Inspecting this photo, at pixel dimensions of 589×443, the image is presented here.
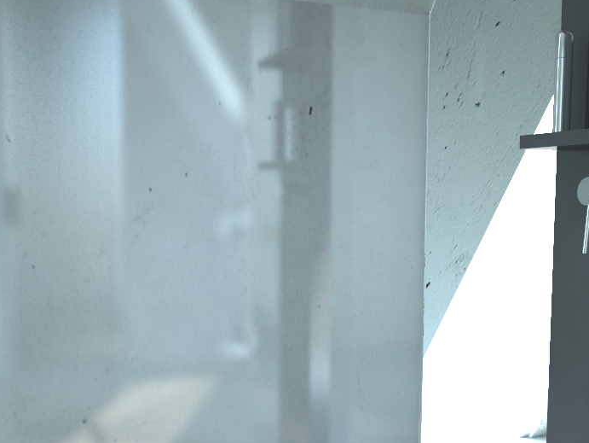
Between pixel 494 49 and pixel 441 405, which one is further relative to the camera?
pixel 441 405

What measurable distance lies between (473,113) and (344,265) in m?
0.40

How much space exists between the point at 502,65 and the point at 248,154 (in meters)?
0.50

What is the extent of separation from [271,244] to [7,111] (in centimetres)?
54

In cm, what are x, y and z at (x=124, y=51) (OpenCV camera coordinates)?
(-31, -31, 139)

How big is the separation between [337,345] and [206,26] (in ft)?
2.26

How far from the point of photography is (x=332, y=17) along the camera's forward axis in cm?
154

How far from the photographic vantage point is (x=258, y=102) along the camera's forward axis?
1.49 metres

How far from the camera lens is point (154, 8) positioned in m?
1.41

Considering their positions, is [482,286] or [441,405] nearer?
[482,286]

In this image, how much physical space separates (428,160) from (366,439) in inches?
24.2

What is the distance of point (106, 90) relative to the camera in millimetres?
1383

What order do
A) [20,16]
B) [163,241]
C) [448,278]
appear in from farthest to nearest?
[448,278] > [163,241] > [20,16]

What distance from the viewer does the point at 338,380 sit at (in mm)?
1578

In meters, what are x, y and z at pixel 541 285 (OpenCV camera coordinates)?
(0.42, 0.11, 1.28)

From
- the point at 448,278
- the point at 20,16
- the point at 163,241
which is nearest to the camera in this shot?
the point at 20,16

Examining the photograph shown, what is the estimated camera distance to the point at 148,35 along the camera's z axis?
1409 millimetres

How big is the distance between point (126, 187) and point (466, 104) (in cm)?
67

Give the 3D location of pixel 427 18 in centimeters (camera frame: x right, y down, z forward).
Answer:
(28, -43, 162)

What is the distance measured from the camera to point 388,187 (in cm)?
160

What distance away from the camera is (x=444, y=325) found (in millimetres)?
1564

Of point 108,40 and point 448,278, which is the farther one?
point 448,278

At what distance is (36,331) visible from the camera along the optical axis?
4.44 feet
